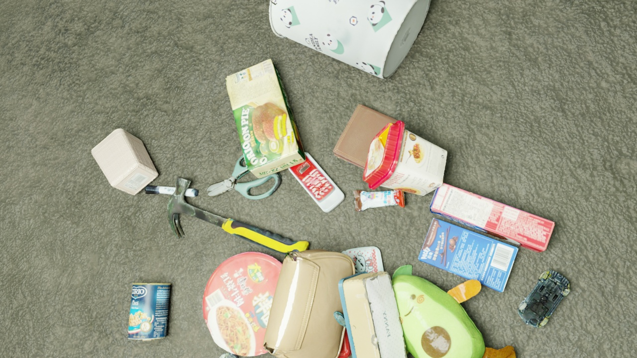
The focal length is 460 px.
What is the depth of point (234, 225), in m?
0.935
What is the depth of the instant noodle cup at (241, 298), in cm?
89.3
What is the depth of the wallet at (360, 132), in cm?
93.6
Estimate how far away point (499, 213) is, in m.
0.804
